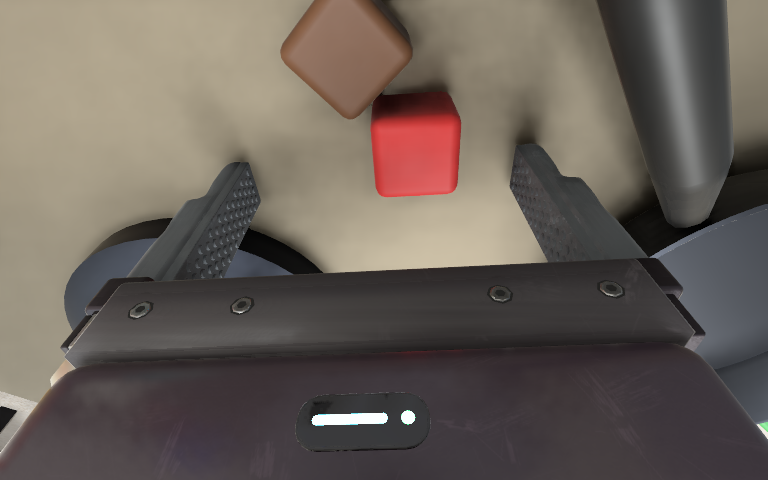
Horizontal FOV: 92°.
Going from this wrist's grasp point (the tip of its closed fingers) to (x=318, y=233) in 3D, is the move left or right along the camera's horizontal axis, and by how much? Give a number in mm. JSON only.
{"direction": "left", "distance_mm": 31}

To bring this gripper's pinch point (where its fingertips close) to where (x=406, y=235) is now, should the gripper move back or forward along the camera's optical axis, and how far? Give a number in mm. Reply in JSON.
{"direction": "forward", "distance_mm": 22}

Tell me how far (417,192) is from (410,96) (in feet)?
0.12

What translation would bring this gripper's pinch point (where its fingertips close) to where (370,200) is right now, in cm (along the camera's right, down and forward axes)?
(-0.5, 1.0, 1.0)

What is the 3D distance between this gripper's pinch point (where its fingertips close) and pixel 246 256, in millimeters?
72

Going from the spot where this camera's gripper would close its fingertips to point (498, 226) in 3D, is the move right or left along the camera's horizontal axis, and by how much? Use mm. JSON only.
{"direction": "right", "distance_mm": 56}

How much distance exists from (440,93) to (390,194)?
0.04 metres

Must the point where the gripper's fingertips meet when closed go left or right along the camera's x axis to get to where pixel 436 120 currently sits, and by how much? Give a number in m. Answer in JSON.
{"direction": "right", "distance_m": 0.018}

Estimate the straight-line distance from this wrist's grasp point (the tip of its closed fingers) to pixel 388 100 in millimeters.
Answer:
35

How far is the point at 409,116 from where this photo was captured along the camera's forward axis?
12.0cm

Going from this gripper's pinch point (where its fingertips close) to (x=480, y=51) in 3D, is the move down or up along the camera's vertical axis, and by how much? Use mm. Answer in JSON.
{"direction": "up", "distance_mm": 39}

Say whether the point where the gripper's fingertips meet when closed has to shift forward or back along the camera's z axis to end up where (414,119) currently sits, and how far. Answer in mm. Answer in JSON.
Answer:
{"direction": "back", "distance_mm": 42}

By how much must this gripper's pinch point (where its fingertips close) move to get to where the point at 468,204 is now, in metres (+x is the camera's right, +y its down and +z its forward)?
(0.040, 0.012, 0.011)

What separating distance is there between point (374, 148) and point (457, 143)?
1.09 inches

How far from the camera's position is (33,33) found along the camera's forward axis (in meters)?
0.13

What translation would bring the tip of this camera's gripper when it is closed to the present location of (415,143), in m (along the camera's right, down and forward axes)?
(0.011, -0.003, -0.039)

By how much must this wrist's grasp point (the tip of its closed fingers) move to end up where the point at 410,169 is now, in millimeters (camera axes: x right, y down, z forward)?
(10, 4, -33)

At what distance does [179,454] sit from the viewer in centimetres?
5.2

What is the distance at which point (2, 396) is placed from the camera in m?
1.78

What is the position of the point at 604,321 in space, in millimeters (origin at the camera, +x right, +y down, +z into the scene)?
(38, 14, 65)
